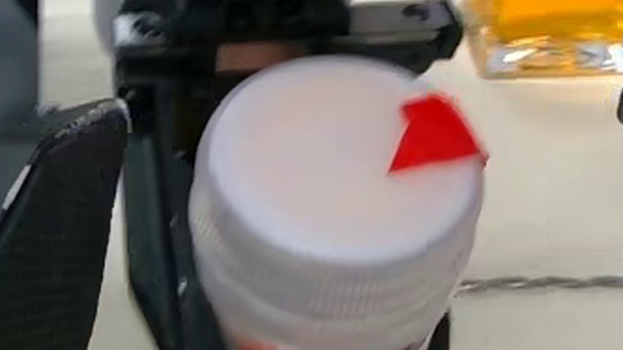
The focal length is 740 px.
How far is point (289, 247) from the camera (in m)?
0.086
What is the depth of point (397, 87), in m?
0.106
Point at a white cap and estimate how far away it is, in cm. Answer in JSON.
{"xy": [333, 259], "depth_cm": 8.5}
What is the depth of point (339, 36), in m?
0.148
